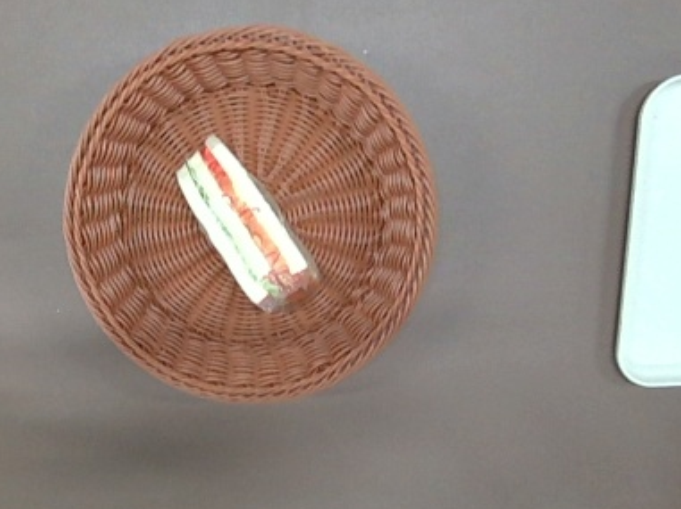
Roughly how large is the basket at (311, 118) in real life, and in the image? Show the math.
Actual size: about 29.2 cm
Edges: (250, 27), (250, 400)
Apparent size = 400 - 27 = 373 px
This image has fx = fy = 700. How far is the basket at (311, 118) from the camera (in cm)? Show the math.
Depth = focal length * actual size / apparent size = 700 * 29.2 / 373 = 54.8 cm
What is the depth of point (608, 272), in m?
0.608
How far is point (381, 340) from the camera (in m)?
0.569
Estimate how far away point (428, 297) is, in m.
0.616
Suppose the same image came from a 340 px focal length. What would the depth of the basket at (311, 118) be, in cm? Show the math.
Depth = focal length * actual size / apparent size = 340 * 29.2 / 373 = 26.6 cm
